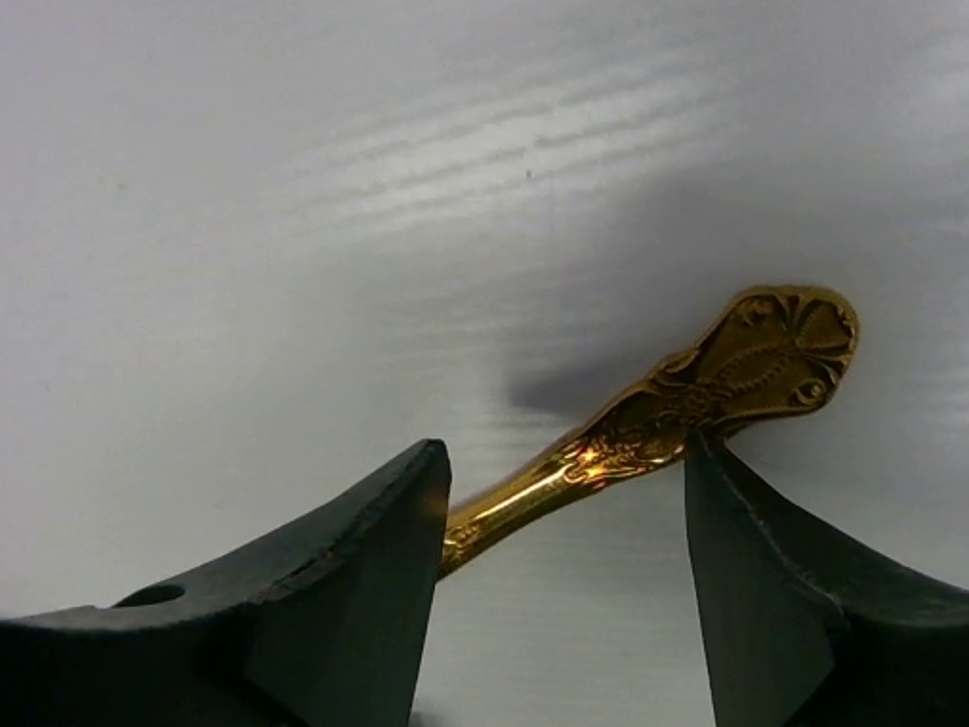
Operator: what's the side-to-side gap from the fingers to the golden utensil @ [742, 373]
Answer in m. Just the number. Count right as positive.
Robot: +0.034
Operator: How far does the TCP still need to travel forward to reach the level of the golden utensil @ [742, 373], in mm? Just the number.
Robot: 10
